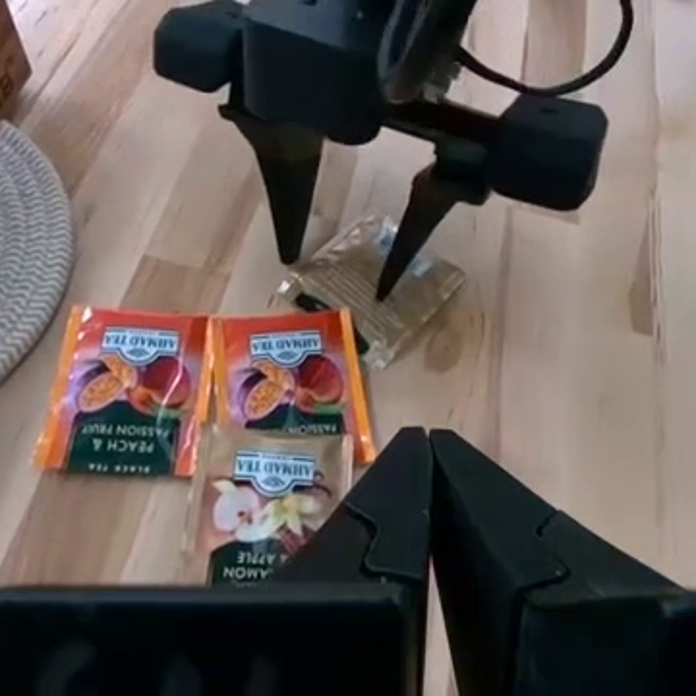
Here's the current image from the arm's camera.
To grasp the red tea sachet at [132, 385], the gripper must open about 2.5in.
